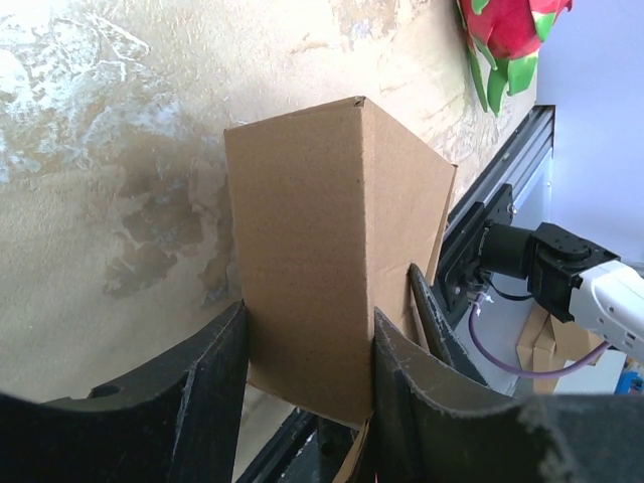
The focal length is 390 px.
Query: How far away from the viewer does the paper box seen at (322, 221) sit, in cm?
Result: 11.4 centimetres
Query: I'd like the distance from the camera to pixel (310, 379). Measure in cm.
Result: 12.7 centimetres
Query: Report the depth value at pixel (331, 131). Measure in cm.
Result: 10.8 centimetres
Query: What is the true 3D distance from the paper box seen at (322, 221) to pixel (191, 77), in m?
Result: 0.130 metres
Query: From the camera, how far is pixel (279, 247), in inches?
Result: 4.8 inches
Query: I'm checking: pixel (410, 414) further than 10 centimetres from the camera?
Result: nope
